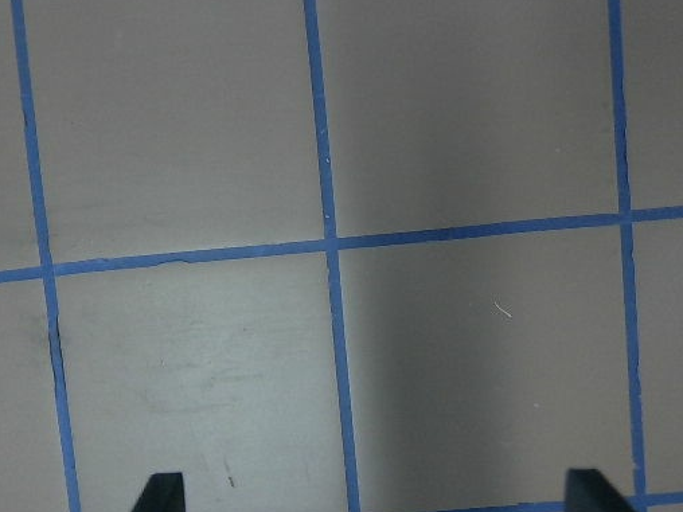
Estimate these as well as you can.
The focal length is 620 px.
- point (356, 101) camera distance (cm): 50.8
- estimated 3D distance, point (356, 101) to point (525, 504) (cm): 36.5
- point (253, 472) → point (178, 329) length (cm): 13.7
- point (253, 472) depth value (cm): 52.6
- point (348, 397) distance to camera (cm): 52.2
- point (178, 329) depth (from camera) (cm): 52.0
